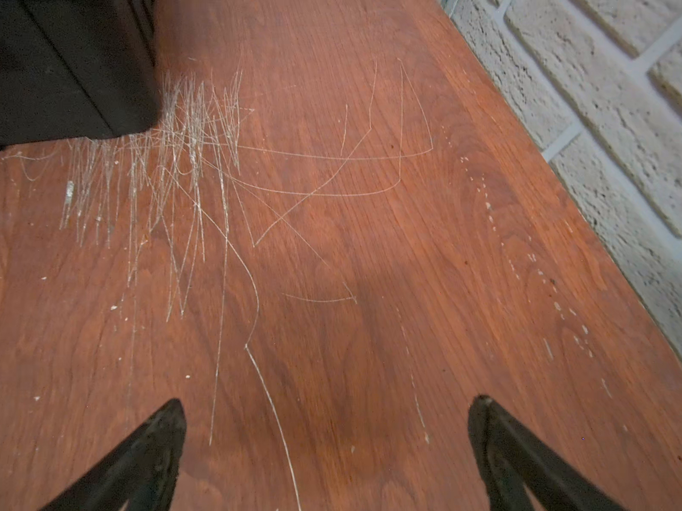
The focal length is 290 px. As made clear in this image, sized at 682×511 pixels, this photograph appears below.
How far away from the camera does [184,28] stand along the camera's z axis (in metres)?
0.245

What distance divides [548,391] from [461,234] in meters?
0.100

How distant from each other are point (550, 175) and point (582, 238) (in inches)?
2.07

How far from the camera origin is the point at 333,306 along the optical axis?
16.8 centimetres

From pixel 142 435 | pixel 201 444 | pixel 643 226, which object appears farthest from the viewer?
pixel 643 226

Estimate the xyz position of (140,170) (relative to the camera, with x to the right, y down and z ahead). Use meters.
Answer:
(-0.130, -0.051, 0.184)

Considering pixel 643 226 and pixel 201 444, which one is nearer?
pixel 201 444

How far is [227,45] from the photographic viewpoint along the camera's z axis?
243 mm

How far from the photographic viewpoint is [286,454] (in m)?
0.136

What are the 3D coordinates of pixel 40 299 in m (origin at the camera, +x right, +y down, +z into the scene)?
(-0.157, 0.022, 0.148)

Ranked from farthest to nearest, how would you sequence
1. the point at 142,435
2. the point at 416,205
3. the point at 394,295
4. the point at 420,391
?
the point at 416,205 → the point at 394,295 → the point at 420,391 → the point at 142,435

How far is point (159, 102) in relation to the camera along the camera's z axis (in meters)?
0.206

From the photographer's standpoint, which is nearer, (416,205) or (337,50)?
(416,205)

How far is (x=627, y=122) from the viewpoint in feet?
0.770

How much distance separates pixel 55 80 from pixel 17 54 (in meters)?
0.017

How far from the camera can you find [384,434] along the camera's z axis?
14.5cm

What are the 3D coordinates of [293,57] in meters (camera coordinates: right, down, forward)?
(-0.042, -0.161, 0.250)

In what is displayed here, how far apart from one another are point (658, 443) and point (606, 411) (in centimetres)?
3.1

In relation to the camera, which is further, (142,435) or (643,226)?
(643,226)

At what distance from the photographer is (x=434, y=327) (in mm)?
172

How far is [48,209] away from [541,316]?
12.18 inches

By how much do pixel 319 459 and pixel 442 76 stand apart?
0.978 ft

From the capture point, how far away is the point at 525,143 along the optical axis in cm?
24.7
